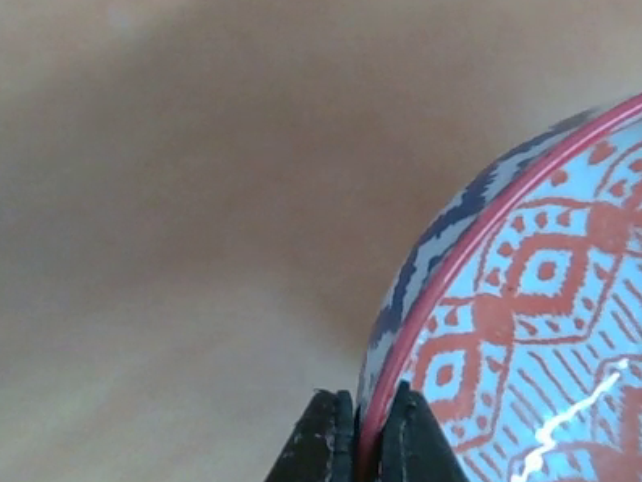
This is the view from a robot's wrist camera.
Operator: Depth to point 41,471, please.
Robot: roughly 17.6 centimeters
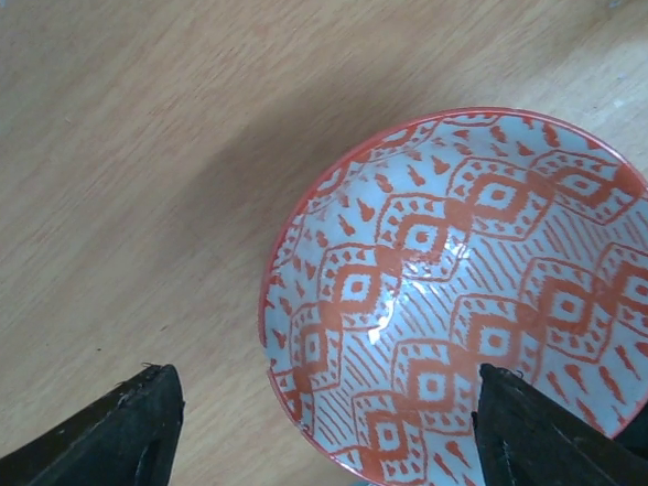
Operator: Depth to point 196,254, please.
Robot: roughly 17.3 centimeters
